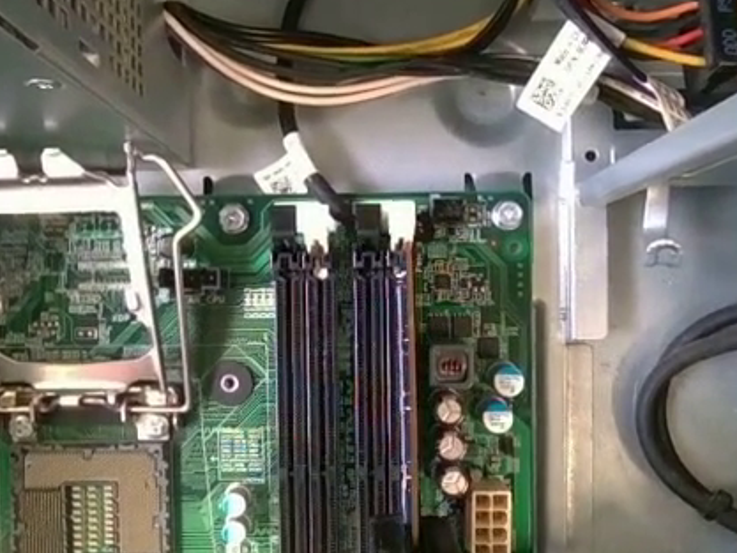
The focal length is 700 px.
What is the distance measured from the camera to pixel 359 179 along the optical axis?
19.6 centimetres

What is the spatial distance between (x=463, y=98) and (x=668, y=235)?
0.071m

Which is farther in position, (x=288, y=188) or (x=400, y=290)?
(x=288, y=188)

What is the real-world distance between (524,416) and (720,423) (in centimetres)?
6.3

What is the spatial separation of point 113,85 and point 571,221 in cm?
12.0

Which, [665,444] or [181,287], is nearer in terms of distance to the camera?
[181,287]

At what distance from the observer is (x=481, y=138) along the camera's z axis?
197 mm

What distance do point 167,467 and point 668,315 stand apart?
0.478 ft

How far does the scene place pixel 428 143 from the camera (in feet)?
0.646

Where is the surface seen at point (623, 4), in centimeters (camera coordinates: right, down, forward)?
(6.4, -6.8, 17.9)

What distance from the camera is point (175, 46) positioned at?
0.182 m

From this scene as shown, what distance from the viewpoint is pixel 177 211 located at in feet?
0.598

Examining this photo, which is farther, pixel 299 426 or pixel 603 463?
pixel 603 463

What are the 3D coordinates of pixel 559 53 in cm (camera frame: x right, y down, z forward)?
(4.3, -5.0, 15.9)

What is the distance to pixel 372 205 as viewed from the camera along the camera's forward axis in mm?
175

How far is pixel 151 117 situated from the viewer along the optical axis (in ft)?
0.524

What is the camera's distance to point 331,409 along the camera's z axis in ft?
0.582
